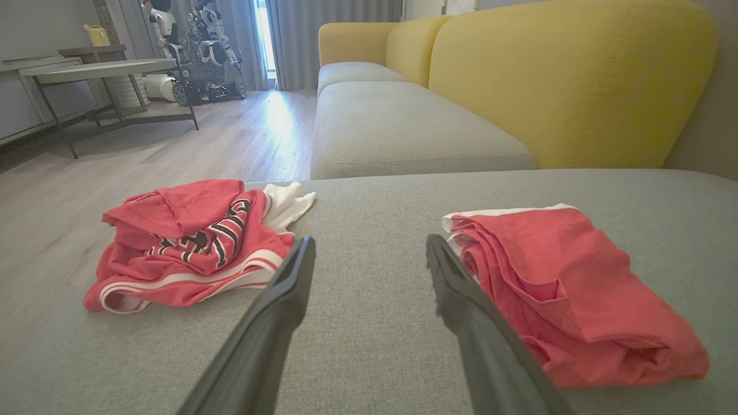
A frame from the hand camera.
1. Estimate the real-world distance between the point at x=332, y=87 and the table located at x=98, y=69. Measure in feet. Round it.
4
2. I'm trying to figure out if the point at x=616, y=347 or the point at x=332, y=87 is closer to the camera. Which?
point at x=616, y=347
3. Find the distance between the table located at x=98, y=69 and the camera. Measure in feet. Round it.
5
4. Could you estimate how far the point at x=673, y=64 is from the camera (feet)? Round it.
2
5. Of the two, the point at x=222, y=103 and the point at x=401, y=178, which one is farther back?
point at x=222, y=103
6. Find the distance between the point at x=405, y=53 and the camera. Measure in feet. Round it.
6
